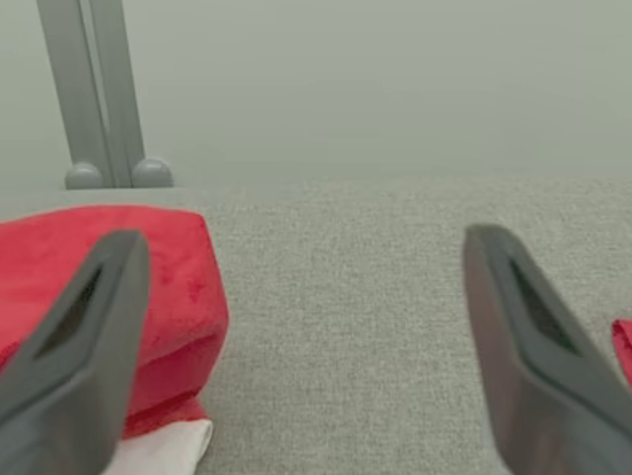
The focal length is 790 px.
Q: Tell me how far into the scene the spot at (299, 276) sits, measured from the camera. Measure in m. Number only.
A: 0.387
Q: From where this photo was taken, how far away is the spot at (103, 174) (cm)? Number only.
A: 79.9
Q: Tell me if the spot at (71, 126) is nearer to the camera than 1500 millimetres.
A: Yes.
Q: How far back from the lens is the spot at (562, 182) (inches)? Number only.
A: 19.1
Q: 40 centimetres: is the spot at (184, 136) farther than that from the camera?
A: Yes.
